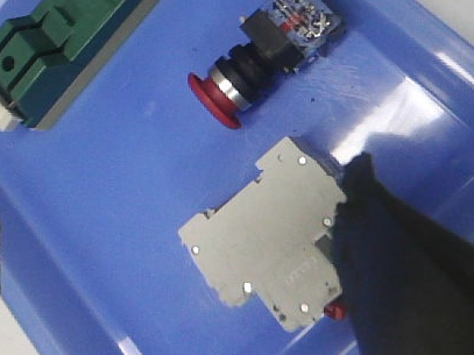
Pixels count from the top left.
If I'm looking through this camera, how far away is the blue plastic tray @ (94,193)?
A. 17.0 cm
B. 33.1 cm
B. 33.1 cm
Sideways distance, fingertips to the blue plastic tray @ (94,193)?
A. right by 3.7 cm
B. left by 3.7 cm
B. left by 3.7 cm
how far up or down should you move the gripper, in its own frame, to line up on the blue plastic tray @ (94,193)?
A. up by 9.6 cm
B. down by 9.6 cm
B. down by 9.6 cm
